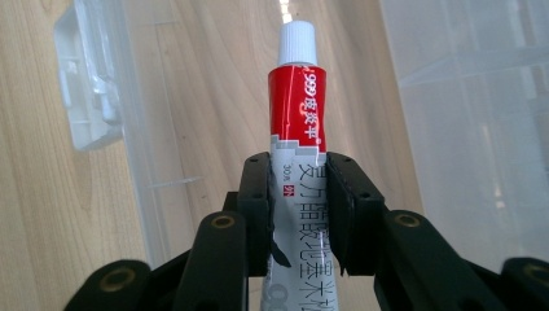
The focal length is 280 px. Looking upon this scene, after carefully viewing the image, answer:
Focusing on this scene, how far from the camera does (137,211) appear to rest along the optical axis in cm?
20.1

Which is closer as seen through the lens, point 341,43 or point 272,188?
point 272,188

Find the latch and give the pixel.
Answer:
(87,97)

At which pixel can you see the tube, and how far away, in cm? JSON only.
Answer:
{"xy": [297, 97], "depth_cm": 9.1}

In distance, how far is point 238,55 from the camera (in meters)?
0.222

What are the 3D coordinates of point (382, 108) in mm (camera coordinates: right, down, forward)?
(94, -41, 243)

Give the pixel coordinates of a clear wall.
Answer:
[466, 97]

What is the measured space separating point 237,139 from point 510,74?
10.69 inches

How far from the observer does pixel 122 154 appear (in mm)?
201

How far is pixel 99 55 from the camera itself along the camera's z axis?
0.111 meters

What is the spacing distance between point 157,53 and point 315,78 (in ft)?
0.535

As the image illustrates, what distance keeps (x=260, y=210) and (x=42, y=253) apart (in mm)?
195

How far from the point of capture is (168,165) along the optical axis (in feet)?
0.678

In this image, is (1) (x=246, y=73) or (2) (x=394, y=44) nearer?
(1) (x=246, y=73)

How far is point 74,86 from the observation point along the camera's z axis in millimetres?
146

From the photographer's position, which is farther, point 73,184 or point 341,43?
point 341,43

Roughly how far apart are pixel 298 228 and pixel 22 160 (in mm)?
204

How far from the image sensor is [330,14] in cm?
23.9

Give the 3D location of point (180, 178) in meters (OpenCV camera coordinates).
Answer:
(-0.069, 0.017, 0.208)

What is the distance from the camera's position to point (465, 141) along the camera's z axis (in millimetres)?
257
